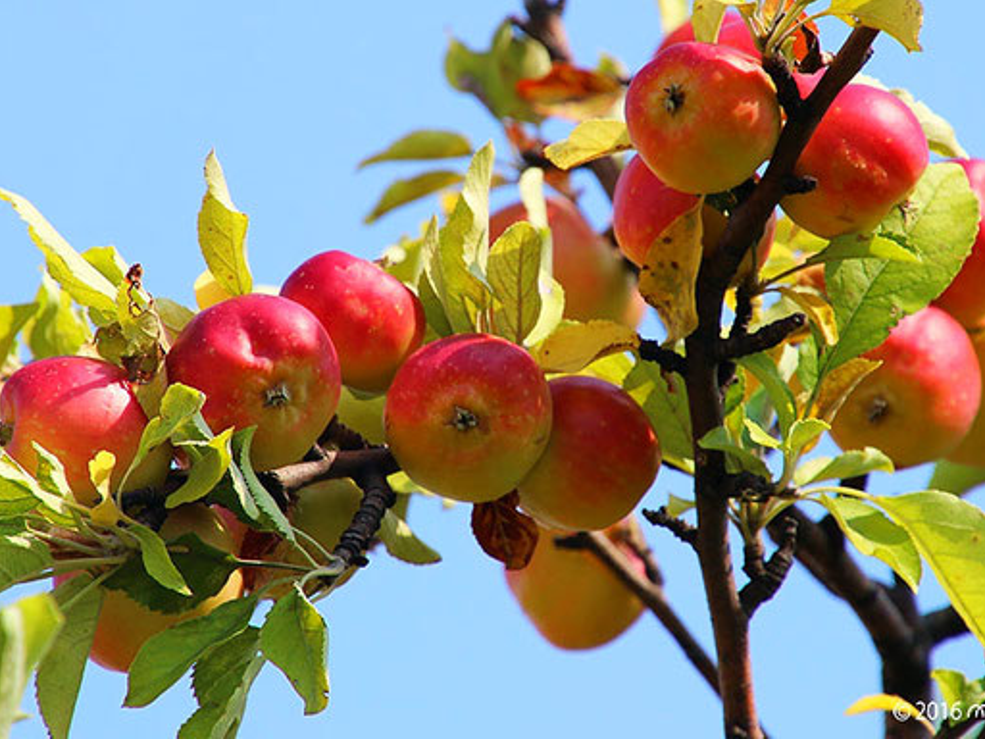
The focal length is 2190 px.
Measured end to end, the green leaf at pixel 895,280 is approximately 0.095 m.
